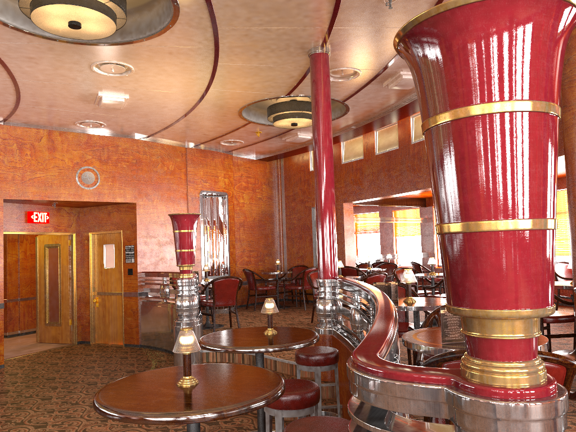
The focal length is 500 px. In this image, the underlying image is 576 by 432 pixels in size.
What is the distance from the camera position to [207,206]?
9976 millimetres

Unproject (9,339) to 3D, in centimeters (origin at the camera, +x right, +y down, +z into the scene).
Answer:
(-544, 228, 974)

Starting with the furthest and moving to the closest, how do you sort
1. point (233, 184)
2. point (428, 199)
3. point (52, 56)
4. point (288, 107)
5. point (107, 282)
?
point (428, 199) → point (233, 184) → point (107, 282) → point (288, 107) → point (52, 56)

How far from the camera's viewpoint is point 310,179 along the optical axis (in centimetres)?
1082

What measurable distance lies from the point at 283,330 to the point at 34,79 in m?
4.28

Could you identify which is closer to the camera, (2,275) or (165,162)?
(2,275)

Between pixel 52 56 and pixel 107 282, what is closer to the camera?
pixel 52 56

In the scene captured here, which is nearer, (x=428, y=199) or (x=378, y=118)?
(x=378, y=118)

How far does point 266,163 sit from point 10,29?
7094 mm

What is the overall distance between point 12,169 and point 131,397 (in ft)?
21.5

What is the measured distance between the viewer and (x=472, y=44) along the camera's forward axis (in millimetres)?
969

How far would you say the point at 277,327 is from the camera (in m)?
3.87

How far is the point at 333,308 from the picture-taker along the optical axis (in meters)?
4.90

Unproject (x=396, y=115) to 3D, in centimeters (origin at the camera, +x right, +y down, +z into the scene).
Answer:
(166, -165, 763)

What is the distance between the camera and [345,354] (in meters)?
4.31

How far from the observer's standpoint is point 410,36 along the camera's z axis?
1.06 m

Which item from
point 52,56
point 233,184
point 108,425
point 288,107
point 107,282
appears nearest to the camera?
point 108,425

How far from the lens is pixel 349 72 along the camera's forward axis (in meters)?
5.92

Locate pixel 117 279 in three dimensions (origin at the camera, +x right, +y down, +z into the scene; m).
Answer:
(-2.99, 0.99, 8.77)

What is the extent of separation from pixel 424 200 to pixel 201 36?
814 centimetres

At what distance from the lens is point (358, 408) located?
130 cm

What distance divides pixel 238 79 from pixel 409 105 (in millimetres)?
2608

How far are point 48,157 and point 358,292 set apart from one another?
235 inches
